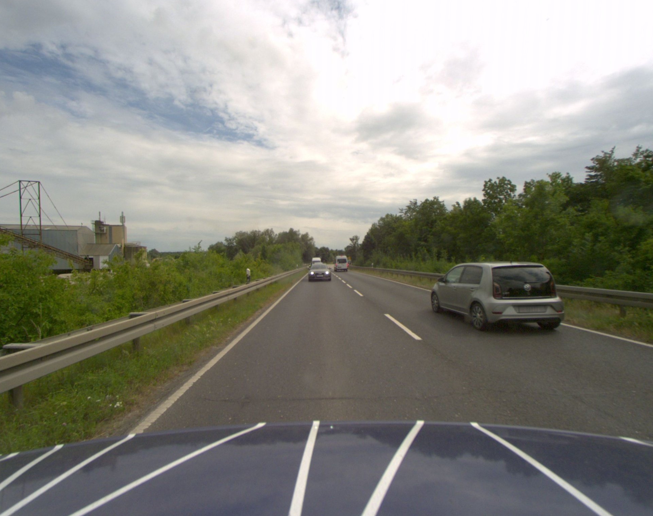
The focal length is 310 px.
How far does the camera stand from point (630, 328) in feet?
14.8

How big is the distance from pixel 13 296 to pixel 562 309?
8172 mm

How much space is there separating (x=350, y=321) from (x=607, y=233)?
11264mm

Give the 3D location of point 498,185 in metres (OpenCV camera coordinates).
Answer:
(17.13, -7.16, 31.57)

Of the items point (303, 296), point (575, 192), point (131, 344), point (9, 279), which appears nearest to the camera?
point (131, 344)

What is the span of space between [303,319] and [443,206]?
4079cm

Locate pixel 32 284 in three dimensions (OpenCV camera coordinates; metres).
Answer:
(-5.09, 0.46, 5.16)

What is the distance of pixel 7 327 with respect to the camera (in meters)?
4.15

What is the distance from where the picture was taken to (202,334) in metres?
6.18

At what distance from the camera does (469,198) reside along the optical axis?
35.6 meters

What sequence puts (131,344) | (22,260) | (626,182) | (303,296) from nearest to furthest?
1. (131,344)
2. (22,260)
3. (303,296)
4. (626,182)

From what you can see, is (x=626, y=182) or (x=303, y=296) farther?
(x=626, y=182)

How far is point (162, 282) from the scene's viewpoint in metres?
8.87

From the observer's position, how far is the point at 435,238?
40.7m

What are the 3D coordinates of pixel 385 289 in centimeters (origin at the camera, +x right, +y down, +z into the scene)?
(332, 181, 1733)

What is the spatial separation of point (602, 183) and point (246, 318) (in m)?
29.3

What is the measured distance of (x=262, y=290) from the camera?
1574 cm

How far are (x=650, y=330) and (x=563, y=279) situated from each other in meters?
2.97

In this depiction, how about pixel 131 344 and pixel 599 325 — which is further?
pixel 599 325

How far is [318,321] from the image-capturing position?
28.4ft

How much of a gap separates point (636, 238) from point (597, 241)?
1.55 m

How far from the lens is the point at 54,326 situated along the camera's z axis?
16.3 ft

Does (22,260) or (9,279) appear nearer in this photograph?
(9,279)
